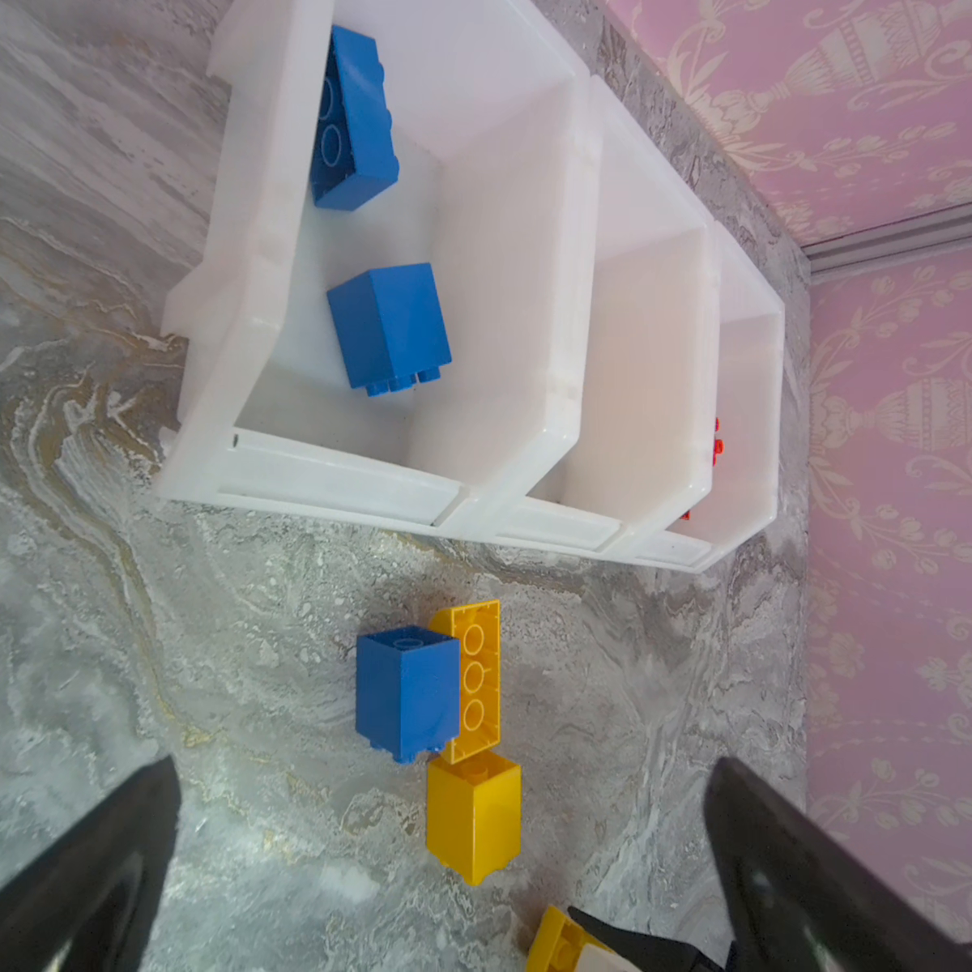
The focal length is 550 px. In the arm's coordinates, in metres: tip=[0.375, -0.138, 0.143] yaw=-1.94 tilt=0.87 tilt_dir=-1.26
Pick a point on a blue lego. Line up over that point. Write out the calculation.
Blue lego: at (407, 662)
Going straight down, the gripper lands at: (190, 644)
Offset right in the image ≈ 0.070 m
Offset up in the image ≈ -0.012 m
Image right, in the arm's axes = (cos(yaw), sin(yaw)) = (cos(-1.94), sin(-1.94)) = (-0.361, -0.933)
Image up, in the arm's axes = (-sin(yaw), cos(yaw)) = (0.933, -0.361)
Move = offset right · image right + offset up · image up = 0.070 · (-0.361, -0.933) + (-0.012) · (0.933, -0.361) = (-0.036, -0.061) m
New position = tip + move = (0.375, -0.138) + (-0.036, -0.061) = (0.339, -0.199) m
Distance to move = √((-0.036)² + (-0.061)²) = 0.071 m
Lined up to begin with (within 0.02 m)? 0.071 ≥ 0.02, so no
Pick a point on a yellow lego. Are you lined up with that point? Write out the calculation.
Yellow lego: at (472, 787)
Going straight down, the gripper lands at: (190, 644)
Offset right in the image ≈ 0.107 m
Offset up in the image ≈ -0.071 m
Image right, in the arm's axes = (cos(yaw), sin(yaw)) = (cos(-1.94), sin(-1.94)) = (-0.361, -0.933)
Image up, in the arm's axes = (-sin(yaw), cos(yaw)) = (0.933, -0.361)
Move = offset right · image right + offset up · image up = 0.107 · (-0.361, -0.933) + (-0.071) · (0.933, -0.361) = (-0.105, -0.074) m
New position = tip + move = (0.375, -0.138) + (-0.105, -0.074) = (0.270, -0.212) m
Distance to move = √((-0.105)² + (-0.074)²) = 0.128 m
Lined up (within 0.02 m)? 0.128 ≥ 0.02, so no
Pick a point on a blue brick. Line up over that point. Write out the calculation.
Blue brick: at (353, 173)
Going straight down, the gripper lands at: (190, 644)
Offset right in the image ≈ 0.044 m
Offset up in the image ≈ 0.158 m
Image right, in the arm's axes = (cos(yaw), sin(yaw)) = (cos(-1.94), sin(-1.94)) = (-0.361, -0.933)
Image up, in the arm's axes = (-sin(yaw), cos(yaw)) = (0.933, -0.361)
Move = offset right · image right + offset up · image up = 0.044 · (-0.361, -0.933) + 0.158 · (0.933, -0.361) = (0.132, -0.098) m
New position = tip + move = (0.375, -0.138) + (0.132, -0.098) = (0.507, -0.236) m
Distance to move = √(0.132² + (-0.098)²) = 0.164 m
Lined up to begin with (within 0.02 m)? 0.164 ≥ 0.02, so no
